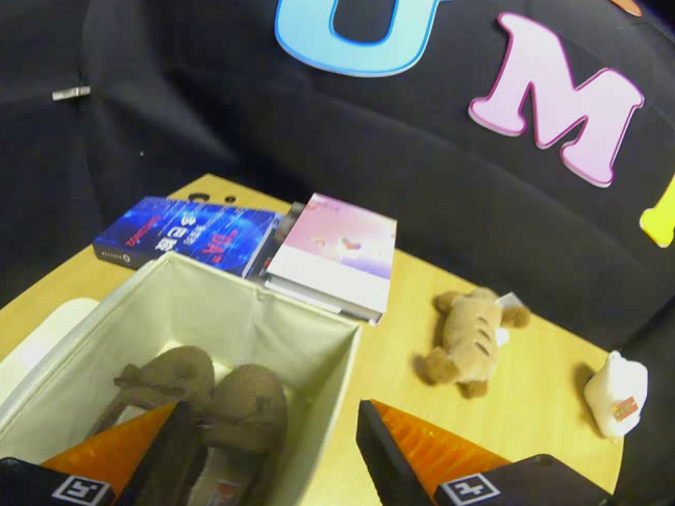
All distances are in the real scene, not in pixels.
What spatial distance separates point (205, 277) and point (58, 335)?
0.267 m

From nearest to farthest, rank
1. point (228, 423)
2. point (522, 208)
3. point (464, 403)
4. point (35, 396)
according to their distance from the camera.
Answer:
point (35, 396), point (228, 423), point (464, 403), point (522, 208)

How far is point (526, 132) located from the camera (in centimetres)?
55.6

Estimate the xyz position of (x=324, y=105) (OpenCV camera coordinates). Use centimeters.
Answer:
(-1.5, -34.4, 63.6)

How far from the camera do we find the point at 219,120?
27.96 inches

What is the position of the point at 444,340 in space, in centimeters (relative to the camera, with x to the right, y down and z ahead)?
(16.7, 14.9, 48.9)

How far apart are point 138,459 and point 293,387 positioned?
289mm

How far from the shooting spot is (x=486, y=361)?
17.42 inches

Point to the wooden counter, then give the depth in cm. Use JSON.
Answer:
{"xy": [523, 420], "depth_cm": 42.7}

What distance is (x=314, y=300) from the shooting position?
420 millimetres

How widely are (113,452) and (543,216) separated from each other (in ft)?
2.602

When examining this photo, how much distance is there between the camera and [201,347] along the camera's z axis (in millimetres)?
351

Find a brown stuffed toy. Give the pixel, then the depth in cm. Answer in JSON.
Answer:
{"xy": [469, 339], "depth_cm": 45.8}

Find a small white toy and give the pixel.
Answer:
[615,395]

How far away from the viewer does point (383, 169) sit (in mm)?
692

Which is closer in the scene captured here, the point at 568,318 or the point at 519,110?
the point at 519,110

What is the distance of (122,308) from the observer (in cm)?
24.4

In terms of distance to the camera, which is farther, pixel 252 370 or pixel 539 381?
pixel 539 381

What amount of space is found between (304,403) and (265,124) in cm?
63.6

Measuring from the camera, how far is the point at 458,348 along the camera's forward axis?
1.466 ft

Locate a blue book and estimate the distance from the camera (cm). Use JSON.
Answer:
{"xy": [190, 235], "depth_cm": 48.3}

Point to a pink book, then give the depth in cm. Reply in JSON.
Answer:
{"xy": [335, 253], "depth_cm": 48.3}
